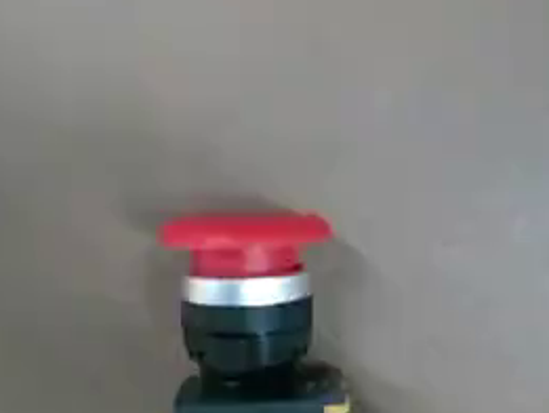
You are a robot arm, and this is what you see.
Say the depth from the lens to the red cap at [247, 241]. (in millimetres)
172 millimetres.

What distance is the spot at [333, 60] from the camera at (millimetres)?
196 millimetres.

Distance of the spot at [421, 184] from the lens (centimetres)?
19.6 centimetres.

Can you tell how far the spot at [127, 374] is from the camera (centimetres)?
19.7 centimetres.

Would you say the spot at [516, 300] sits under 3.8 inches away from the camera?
No.

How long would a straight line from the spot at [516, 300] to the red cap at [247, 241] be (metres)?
0.069 metres.

